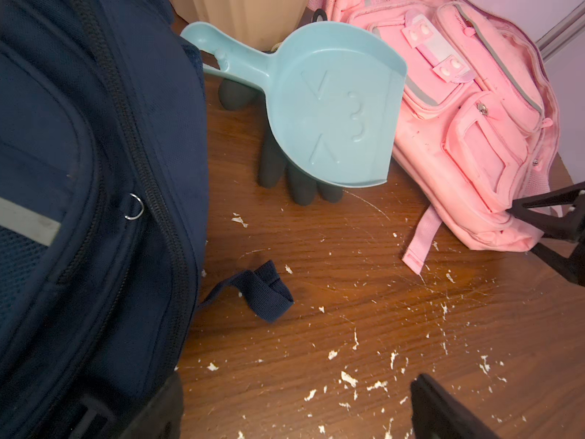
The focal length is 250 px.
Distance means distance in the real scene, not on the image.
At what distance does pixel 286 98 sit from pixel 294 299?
167 mm

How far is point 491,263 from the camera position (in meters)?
0.319

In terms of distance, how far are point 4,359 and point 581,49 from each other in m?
0.864

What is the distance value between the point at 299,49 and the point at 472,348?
0.336 metres

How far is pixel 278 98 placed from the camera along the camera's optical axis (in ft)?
0.716

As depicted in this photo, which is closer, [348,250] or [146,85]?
[146,85]

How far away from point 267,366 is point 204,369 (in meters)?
0.046

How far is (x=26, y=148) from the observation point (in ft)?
0.337

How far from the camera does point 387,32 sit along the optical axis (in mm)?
284

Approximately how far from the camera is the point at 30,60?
0.414ft

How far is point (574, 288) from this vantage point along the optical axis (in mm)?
363

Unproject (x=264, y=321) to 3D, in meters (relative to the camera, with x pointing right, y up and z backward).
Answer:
(-0.023, -0.078, -0.200)

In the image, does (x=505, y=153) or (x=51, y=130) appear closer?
(x=51, y=130)

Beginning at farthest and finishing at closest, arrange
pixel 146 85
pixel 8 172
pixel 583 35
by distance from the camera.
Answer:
pixel 583 35, pixel 146 85, pixel 8 172

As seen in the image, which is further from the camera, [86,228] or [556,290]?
[556,290]

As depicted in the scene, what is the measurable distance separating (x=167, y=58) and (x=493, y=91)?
0.386 m

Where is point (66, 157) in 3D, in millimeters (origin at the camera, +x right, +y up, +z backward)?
(-98, 25, -107)

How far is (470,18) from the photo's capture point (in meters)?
0.346

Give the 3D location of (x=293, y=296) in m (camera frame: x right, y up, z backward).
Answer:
(0.001, -0.064, -0.215)

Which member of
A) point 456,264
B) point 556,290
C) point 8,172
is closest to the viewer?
point 8,172

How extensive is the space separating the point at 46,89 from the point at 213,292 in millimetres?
143

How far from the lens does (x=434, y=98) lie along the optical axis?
27.5 cm

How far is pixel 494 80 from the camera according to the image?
12.77 inches
